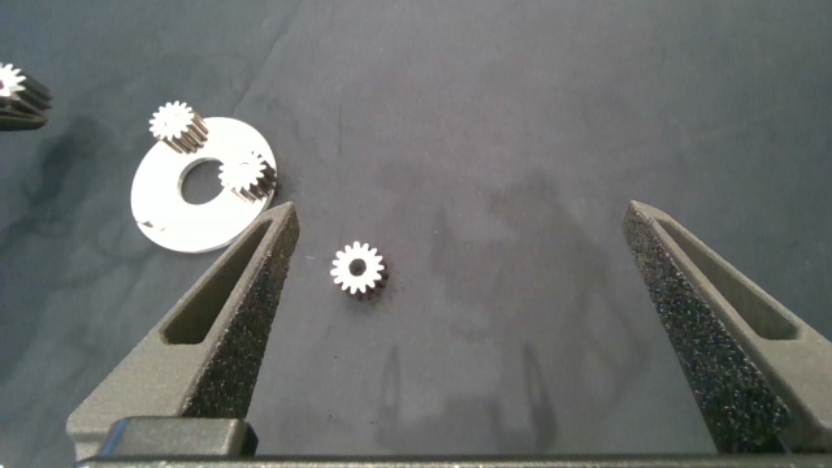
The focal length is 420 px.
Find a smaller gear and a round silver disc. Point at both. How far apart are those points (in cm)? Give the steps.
Smaller gear: pixel (359, 272), depth ≈ 35.1 cm
Round silver disc: pixel (189, 228), depth ≈ 38.1 cm
Difference across the image ≈ 16.4 cm
Depth difference = 38.1 - 35.1 = 3.0 cm
Straight-line distance = √(difference across the image² + depth difference²) = √(16.4² + 3.0²) = 16.7 cm
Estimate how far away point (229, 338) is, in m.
0.081
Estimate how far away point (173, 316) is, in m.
0.082
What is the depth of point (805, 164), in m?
0.361
